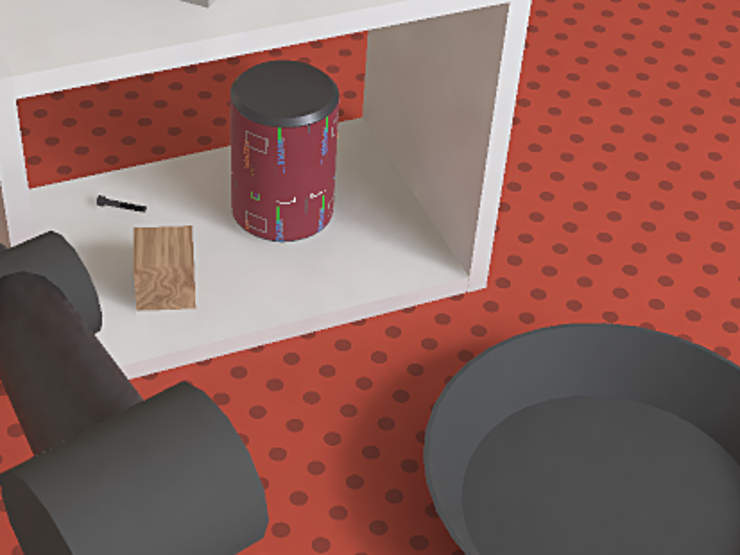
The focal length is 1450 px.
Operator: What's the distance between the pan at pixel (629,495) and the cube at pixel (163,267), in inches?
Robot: ~13.1 inches
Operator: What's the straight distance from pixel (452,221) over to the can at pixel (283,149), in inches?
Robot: ~5.3 inches
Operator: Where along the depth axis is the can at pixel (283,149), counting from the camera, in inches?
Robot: ~38.3 inches
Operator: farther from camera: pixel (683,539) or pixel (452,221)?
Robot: pixel (452,221)
